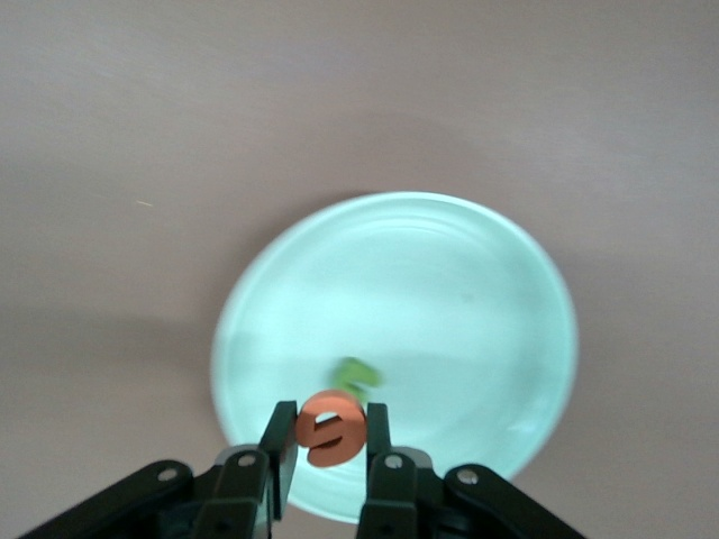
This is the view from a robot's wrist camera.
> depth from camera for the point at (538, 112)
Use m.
That's 0.238 metres.
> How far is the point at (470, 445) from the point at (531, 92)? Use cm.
Straight line: 21.3 centimetres.
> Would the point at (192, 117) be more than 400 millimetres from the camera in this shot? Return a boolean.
False
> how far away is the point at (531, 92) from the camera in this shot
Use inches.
Around 9.3 inches.
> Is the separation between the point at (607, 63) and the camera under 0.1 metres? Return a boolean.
False
